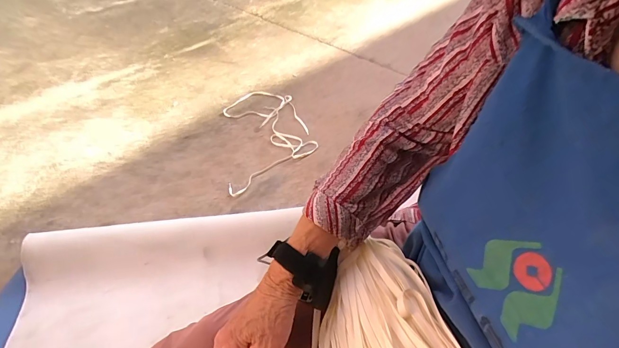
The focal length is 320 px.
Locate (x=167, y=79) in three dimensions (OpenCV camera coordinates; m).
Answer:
(-0.758, -0.504, 1.725)

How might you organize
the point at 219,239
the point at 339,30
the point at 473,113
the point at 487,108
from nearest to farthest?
the point at 487,108, the point at 473,113, the point at 219,239, the point at 339,30

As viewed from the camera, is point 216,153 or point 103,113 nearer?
point 216,153

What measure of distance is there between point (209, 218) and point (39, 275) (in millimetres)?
430

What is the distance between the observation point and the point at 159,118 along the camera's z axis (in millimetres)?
1409

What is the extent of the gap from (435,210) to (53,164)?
1409 millimetres

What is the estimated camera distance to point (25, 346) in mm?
725

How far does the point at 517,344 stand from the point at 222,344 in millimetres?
240

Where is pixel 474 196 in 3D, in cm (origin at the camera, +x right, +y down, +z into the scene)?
(13.3, 1.8, 26.0)

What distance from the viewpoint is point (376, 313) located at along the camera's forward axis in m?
0.326

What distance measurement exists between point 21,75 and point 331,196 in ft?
8.045

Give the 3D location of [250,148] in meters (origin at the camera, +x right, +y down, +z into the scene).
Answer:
(-0.215, -0.094, 1.182)

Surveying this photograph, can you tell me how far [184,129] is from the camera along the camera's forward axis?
131.3 centimetres

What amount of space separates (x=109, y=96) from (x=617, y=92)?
1890 millimetres

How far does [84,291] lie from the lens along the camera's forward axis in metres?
0.788

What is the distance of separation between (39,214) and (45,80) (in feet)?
4.525

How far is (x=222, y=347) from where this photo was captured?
297 mm

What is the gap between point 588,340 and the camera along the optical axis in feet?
0.599

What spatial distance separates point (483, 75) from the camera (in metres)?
0.245

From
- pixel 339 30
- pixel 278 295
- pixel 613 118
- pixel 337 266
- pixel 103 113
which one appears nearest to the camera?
pixel 613 118

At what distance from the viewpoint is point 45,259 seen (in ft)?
2.673

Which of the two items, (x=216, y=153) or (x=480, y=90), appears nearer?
(x=480, y=90)

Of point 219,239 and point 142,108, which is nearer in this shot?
point 219,239
